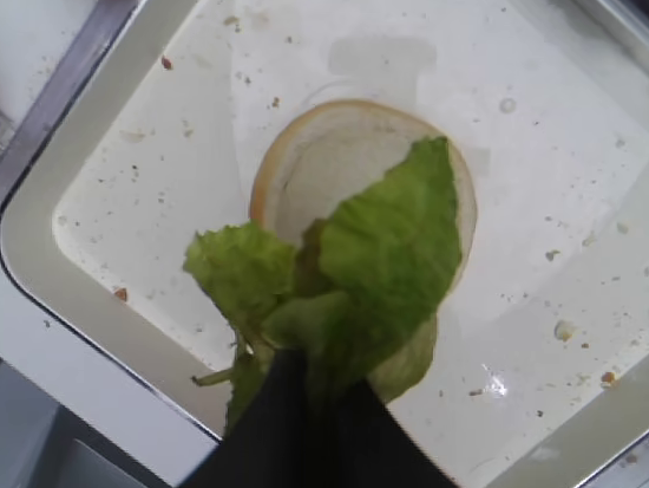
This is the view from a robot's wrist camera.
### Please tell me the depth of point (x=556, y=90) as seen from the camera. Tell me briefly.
Roughly 0.219 m from the viewpoint.

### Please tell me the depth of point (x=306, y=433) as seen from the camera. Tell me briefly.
Roughly 0.100 m from the viewpoint.

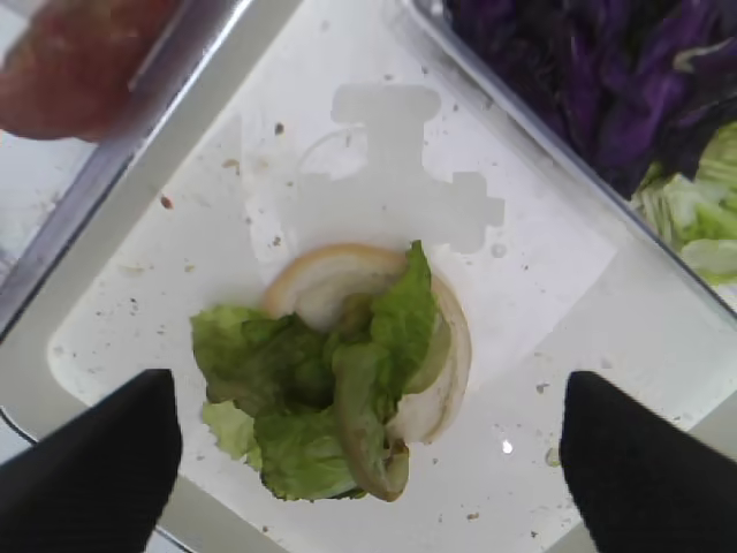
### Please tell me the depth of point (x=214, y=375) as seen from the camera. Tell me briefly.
Roughly 0.211 m from the viewpoint.

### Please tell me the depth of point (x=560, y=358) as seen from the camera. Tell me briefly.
Roughly 0.240 m from the viewpoint.

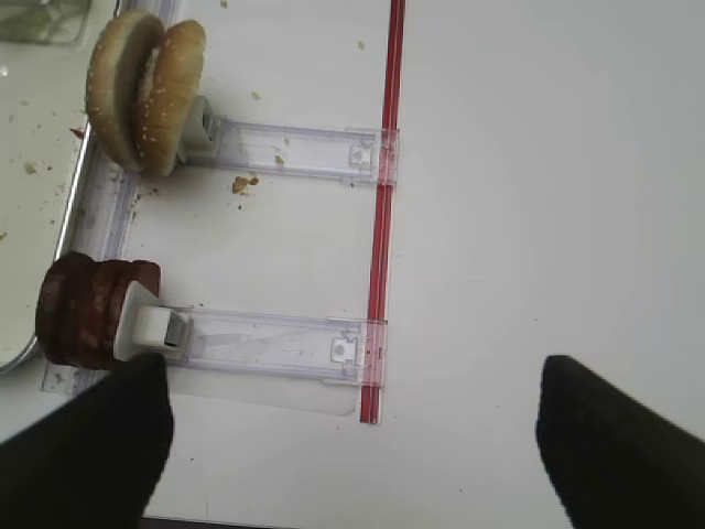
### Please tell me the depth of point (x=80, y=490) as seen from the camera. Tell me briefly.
Roughly 0.085 m from the viewpoint.

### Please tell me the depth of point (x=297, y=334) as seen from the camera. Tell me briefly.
Roughly 0.320 m from the viewpoint.

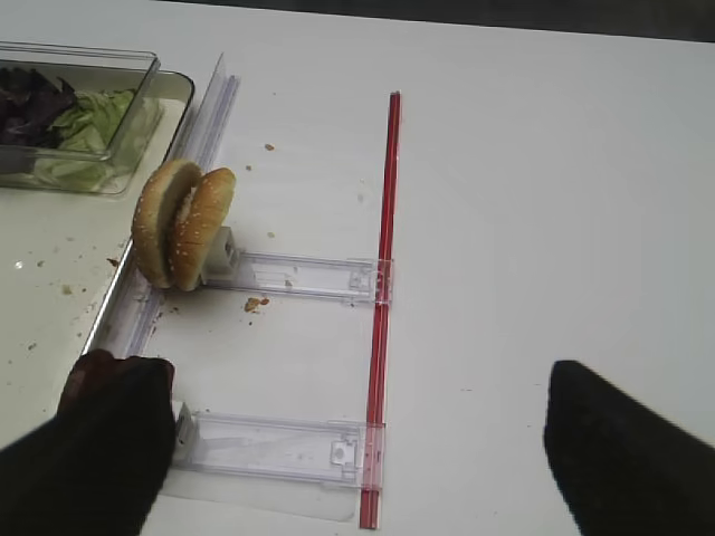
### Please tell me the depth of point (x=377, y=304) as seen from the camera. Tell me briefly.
Roughly 0.399 m from the viewpoint.

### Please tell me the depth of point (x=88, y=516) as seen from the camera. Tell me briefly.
Roughly 0.087 m from the viewpoint.

